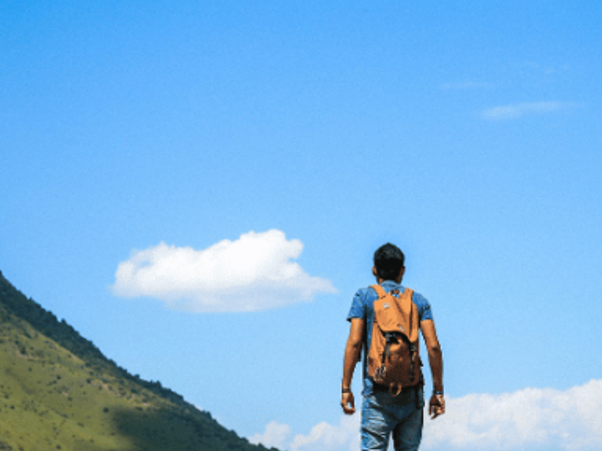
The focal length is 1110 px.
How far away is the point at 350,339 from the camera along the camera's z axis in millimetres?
14985

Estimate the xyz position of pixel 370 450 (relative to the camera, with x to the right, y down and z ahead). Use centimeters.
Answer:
(95, 306, 1501)

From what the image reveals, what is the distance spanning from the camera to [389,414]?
1503 cm

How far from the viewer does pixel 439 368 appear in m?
15.2

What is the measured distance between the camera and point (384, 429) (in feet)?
49.3

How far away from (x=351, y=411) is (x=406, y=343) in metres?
1.16

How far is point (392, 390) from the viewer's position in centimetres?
1477

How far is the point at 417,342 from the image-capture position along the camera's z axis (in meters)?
15.0

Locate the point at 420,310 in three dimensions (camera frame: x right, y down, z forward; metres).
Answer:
(1.65, 1.18, 15.20)

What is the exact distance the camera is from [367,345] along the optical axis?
1513 cm

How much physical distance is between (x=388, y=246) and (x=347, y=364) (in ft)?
5.97

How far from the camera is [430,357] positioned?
15.1m

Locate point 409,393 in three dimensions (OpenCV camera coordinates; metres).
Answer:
(1.48, 2.30, 15.01)

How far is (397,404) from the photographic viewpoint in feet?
49.2
